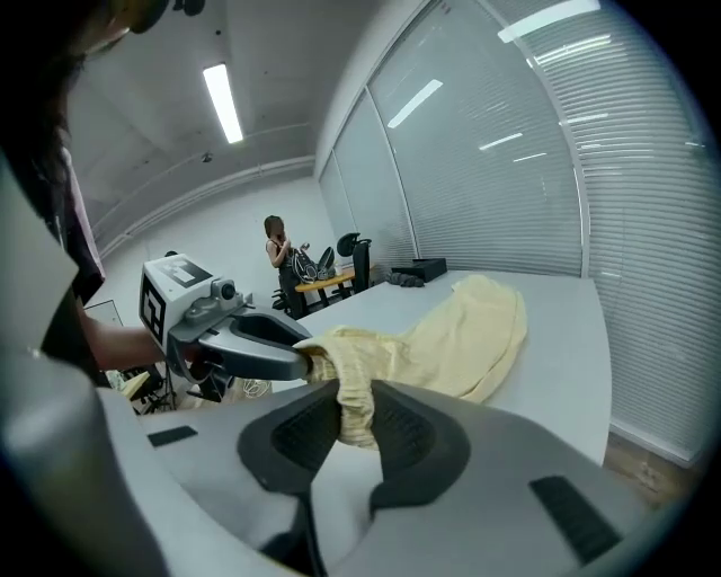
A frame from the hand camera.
[request] Give me the depth of pixel (x=363, y=255). (in centimetres) Round it.
[reply] 118 cm
[request] So how far away from us is pixel (x=254, y=318) in this picture in centimetres? Round it.
[reply] 17 cm
[request] When you look at this picture and think about how far things are from the camera, which would you say is nearer, pixel (x=223, y=256) or pixel (x=452, y=198)?
[reply] Pixel (x=452, y=198)
[request] For my depth test, please say which of pixel (x=444, y=371) and pixel (x=263, y=172) is the farther object.
[reply] Pixel (x=263, y=172)
[request] What's the depth of pixel (x=276, y=319) in this frame in centimetres? Round it.
[reply] 18 cm
[request] How far would I have to move to get from pixel (x=452, y=198) to pixel (x=444, y=371) in a straight line in centimetres? Round it.
[reply] 97 cm
